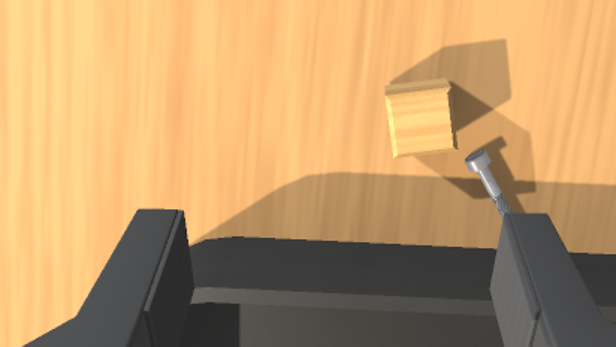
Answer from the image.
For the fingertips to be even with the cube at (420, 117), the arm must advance 7.1 centimeters.
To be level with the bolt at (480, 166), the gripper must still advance 7.5 centimeters.
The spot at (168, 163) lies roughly 11.3 centimeters from the fingertips.
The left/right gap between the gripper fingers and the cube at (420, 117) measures 2.1 centimeters right.
